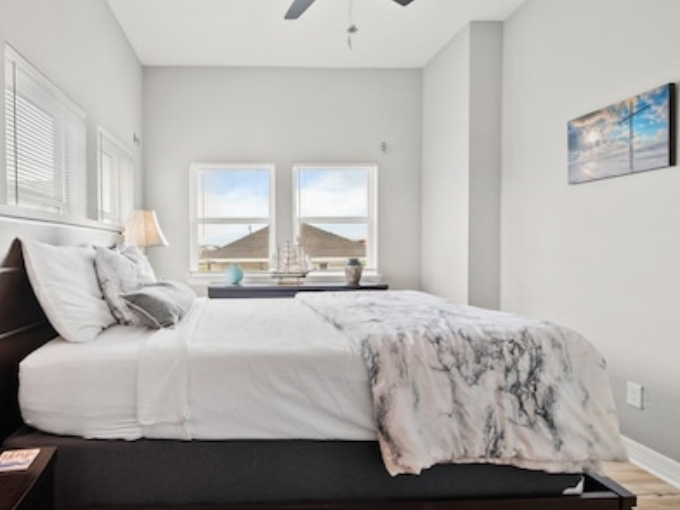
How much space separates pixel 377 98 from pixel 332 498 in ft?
13.7

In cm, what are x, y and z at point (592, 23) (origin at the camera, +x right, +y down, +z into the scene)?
(155, -148, 316)

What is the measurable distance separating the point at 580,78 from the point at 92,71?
10.8ft

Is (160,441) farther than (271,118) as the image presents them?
No

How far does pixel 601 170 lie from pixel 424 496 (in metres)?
2.42

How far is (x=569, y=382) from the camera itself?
1651 mm

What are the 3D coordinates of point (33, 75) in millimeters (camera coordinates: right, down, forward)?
(-1501, -885, 1872)

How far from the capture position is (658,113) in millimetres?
2683

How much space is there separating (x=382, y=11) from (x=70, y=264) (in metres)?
3.14

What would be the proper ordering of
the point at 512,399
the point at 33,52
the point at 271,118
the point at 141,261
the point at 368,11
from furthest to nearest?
the point at 271,118
the point at 368,11
the point at 141,261
the point at 33,52
the point at 512,399

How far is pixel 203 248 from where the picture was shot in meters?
4.40

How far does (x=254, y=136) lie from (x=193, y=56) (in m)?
0.96

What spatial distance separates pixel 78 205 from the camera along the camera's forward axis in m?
2.49

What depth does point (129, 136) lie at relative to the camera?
142 inches

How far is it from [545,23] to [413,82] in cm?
146

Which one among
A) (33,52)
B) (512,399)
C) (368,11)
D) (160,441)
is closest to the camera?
(160,441)

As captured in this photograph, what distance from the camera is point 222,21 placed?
3499 mm

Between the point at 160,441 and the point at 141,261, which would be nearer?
the point at 160,441

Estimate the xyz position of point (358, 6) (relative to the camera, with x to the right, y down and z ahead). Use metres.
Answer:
(0.10, -1.93, 3.47)

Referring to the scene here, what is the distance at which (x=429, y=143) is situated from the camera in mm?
4743

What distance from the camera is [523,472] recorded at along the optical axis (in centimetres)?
157

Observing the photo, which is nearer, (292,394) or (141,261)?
(292,394)

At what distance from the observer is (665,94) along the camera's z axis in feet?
8.63
